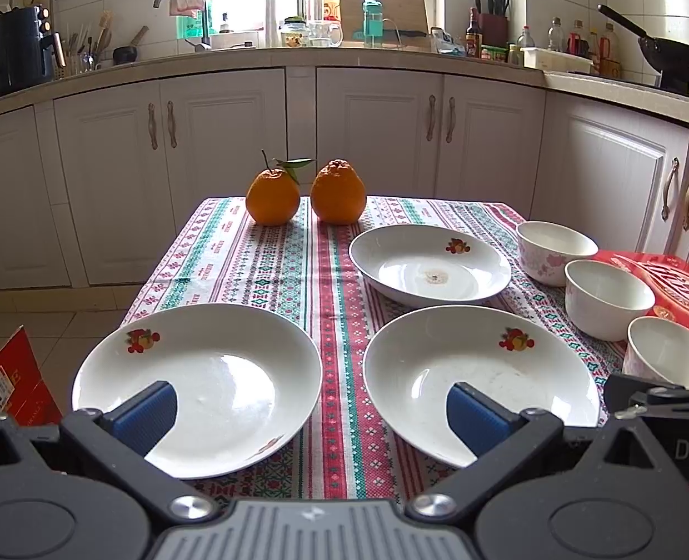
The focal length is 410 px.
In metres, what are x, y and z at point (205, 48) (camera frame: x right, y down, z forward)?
(-0.486, -0.841, 1.270)

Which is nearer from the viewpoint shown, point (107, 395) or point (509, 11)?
point (107, 395)

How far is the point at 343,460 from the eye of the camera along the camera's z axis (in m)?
0.254

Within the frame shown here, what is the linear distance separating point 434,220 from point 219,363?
443 millimetres

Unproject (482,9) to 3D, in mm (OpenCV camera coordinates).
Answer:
(599, -1133, 1404)

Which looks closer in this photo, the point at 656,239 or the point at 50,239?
the point at 656,239

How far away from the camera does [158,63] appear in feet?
3.221

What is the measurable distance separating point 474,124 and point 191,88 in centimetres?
87.2

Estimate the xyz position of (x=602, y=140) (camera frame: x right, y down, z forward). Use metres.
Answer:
(0.720, -0.383, 0.939)

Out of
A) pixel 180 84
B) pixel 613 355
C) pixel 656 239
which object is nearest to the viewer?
pixel 613 355

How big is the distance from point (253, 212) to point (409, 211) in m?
0.261

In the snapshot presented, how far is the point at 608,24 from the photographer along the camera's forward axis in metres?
1.215

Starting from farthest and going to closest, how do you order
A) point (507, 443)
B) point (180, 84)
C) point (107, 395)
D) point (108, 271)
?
point (108, 271), point (180, 84), point (107, 395), point (507, 443)

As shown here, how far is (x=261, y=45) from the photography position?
141.2 centimetres

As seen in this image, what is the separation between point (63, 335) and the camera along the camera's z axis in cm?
122.7

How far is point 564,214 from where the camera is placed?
1180mm

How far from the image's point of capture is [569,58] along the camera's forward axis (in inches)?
44.00

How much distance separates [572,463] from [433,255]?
44.7 cm

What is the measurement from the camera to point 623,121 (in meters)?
0.839

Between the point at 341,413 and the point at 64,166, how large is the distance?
129.5 cm

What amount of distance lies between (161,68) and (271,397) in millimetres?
1087

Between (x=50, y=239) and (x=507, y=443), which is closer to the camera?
(x=507, y=443)

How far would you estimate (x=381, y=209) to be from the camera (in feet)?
2.240
